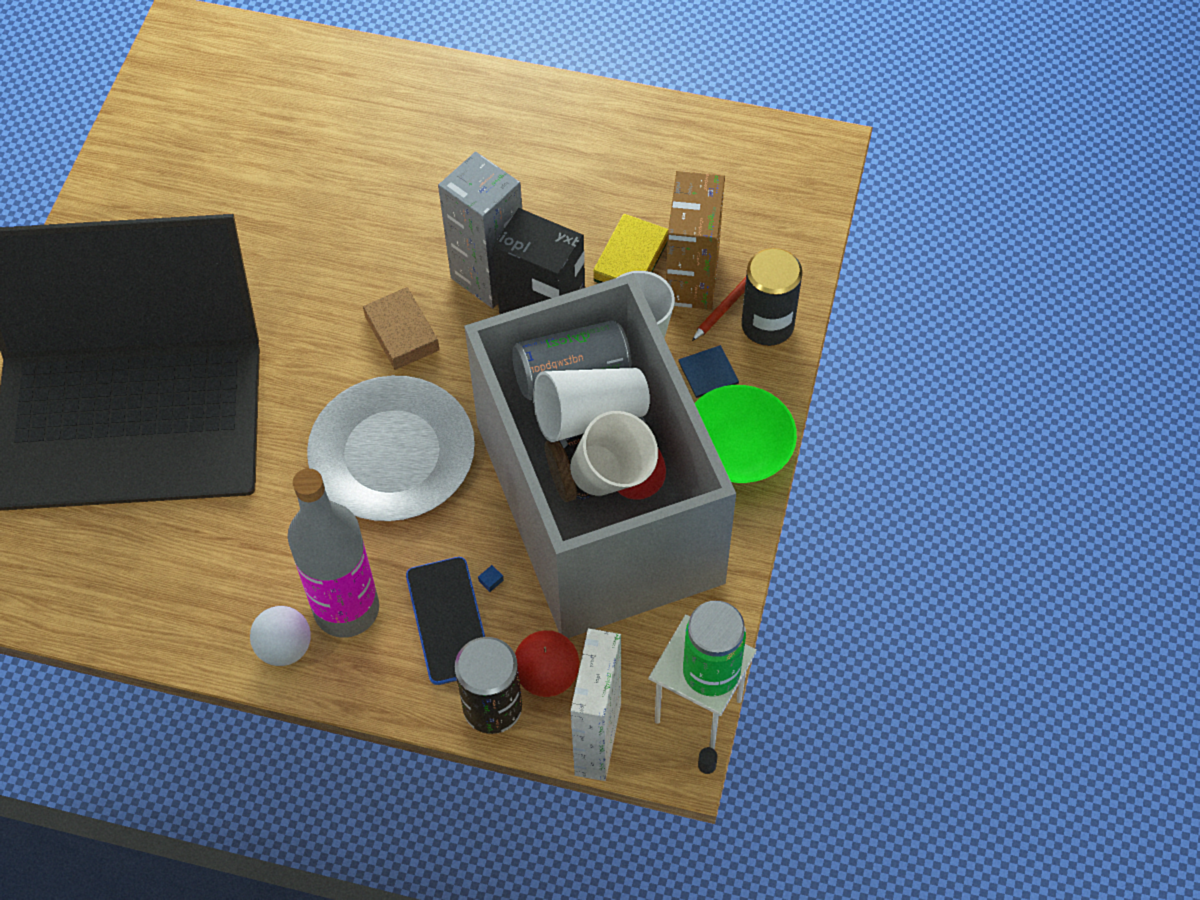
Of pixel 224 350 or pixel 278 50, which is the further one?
pixel 278 50

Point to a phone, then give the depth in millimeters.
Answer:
(444, 614), 2098 millimeters

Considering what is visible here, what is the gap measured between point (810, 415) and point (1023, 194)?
0.591 m

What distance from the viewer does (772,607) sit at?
110.70 inches

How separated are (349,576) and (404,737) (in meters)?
0.198

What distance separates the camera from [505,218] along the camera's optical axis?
7.199 feet

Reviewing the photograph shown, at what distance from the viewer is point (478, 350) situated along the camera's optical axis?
2.022 metres

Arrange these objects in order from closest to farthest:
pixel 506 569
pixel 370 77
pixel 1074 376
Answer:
pixel 506 569 → pixel 370 77 → pixel 1074 376

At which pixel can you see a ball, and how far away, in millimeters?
[280, 636], 2027 millimeters

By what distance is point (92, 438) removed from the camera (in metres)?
2.212

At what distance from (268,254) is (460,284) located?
25.2 centimetres

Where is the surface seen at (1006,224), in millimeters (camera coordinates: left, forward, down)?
(-696, 3162, -386)

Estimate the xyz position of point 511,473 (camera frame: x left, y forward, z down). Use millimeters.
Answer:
(98, 2051, 26)

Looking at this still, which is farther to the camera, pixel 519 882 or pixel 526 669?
pixel 519 882

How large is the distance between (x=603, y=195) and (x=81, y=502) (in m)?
0.763

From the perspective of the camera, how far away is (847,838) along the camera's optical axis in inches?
103.67

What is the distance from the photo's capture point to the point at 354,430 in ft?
7.295

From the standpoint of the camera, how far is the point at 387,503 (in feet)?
7.109

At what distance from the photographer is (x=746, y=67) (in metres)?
3.339
